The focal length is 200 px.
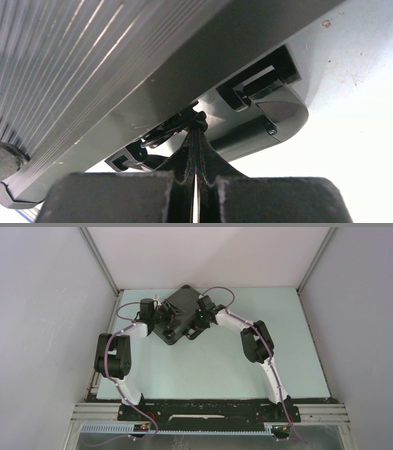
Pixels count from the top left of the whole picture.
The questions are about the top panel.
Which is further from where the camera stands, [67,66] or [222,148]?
[222,148]

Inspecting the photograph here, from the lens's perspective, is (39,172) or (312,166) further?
(312,166)

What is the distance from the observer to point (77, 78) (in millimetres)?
64

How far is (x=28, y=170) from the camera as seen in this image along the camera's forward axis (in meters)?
0.115

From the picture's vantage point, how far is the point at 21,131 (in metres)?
0.099

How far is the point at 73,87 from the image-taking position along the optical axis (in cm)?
6.7

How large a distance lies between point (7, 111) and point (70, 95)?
0.191ft

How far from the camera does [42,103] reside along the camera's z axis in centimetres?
8.0

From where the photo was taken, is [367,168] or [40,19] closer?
[40,19]

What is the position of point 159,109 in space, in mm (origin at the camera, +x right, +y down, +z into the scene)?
(-12, -1, 62)

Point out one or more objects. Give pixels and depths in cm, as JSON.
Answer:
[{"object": "small dark latch", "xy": [169, 128], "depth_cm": 11.5}, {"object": "handle", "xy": [274, 112], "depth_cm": 10.5}]

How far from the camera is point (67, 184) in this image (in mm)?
33

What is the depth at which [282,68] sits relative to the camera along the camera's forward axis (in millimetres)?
82

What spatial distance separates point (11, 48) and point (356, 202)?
0.209m

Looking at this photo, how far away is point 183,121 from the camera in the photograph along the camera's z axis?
12.1 centimetres

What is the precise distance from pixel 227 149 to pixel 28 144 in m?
0.115

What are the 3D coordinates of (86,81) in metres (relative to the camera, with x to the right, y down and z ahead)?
(-0.035, -0.010, 0.063)

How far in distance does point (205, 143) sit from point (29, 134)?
0.088m
